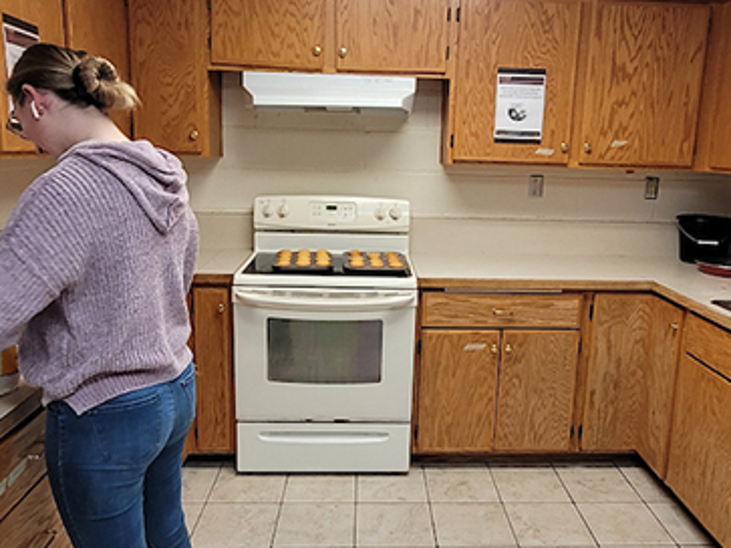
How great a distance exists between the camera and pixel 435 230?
3.27m

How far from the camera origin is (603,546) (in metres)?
2.32

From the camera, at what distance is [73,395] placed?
128cm

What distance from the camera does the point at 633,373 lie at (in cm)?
276

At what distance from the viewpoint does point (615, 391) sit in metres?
2.79

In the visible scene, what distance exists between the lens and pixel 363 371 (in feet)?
8.91

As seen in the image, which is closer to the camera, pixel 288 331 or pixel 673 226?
pixel 288 331

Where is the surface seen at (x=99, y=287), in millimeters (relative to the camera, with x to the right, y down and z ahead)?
(-484, 25, 1234)

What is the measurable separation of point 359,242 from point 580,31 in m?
1.36

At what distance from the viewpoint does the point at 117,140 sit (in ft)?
4.42

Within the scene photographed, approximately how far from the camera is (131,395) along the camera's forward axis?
132cm

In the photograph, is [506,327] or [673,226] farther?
[673,226]

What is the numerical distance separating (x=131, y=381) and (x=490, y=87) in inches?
82.7

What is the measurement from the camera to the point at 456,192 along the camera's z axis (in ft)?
10.6

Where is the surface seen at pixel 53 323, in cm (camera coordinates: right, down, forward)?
(-59, 9, 128)

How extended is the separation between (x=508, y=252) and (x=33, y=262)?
8.20ft

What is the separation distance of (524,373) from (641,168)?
1095mm

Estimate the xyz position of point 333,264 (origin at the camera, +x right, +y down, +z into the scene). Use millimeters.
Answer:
(-127, -38, 2809)

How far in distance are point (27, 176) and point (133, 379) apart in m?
1.77

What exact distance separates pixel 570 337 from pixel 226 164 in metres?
1.80
